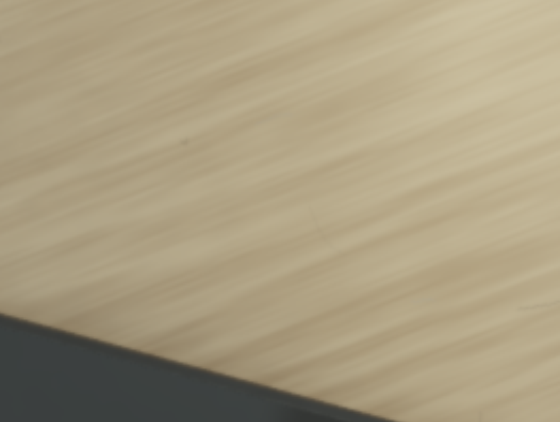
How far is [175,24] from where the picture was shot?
23.0 centimetres

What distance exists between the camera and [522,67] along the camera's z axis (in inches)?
8.71

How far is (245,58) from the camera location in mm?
228

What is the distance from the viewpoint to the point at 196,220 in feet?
0.748

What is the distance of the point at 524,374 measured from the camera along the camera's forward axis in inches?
8.58

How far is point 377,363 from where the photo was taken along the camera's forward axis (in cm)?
22.2

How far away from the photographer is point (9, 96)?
9.21 inches
